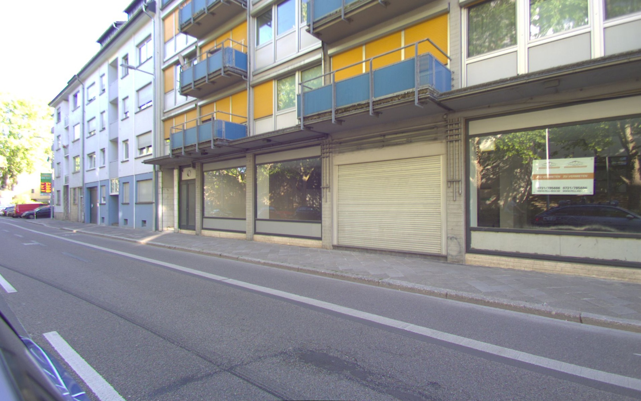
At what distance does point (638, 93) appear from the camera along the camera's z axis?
590 cm

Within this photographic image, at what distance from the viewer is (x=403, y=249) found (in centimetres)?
891

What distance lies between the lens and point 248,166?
13.3 meters

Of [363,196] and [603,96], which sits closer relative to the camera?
[603,96]

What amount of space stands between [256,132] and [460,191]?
26.8 ft

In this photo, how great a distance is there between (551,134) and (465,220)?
2.69 m

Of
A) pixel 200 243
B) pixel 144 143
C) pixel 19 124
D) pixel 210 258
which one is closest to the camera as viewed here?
pixel 210 258

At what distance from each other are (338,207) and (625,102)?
22.3 feet

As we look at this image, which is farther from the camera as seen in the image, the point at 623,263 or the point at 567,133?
the point at 567,133

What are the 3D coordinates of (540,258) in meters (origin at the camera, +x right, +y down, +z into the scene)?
(4.61, 1.17, 6.83)

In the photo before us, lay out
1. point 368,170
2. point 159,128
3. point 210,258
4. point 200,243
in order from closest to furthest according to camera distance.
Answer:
point 368,170 < point 210,258 < point 200,243 < point 159,128

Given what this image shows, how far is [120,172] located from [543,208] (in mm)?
26104

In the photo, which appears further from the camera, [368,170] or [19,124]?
[19,124]

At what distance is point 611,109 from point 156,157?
63.0 ft

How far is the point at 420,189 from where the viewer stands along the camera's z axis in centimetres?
862

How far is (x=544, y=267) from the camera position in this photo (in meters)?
6.78

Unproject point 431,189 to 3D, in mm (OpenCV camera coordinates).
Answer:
(2927, -247, 8430)

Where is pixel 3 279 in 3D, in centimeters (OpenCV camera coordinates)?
(-661, 165, 704)

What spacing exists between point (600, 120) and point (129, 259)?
474 inches

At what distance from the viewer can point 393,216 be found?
9.10 metres

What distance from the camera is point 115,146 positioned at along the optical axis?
25049 millimetres

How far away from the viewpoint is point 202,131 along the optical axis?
13.0 metres

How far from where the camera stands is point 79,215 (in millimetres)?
30457
